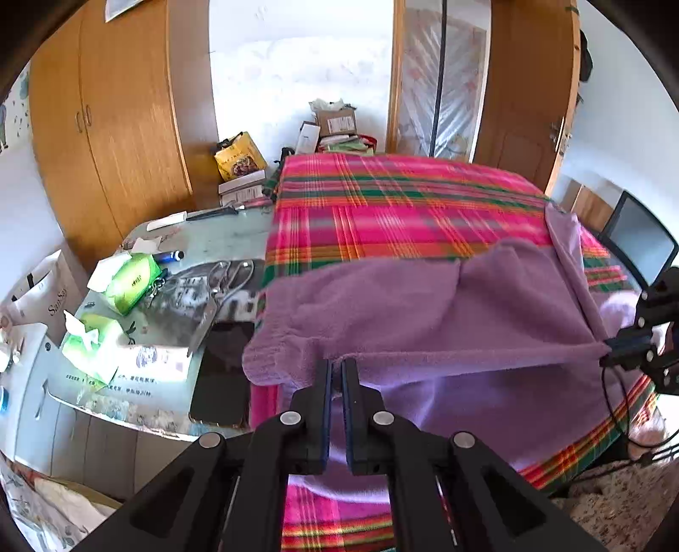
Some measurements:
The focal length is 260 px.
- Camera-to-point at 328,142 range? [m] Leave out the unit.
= 1.127
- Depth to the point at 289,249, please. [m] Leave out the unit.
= 0.316
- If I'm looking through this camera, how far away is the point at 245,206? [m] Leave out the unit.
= 0.632
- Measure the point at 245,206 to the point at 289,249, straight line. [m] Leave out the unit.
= 0.409
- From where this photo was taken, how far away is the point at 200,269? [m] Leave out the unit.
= 0.477
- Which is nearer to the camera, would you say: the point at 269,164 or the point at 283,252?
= point at 283,252
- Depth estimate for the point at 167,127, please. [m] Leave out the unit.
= 0.617
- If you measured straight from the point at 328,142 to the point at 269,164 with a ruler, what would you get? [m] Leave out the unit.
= 0.395
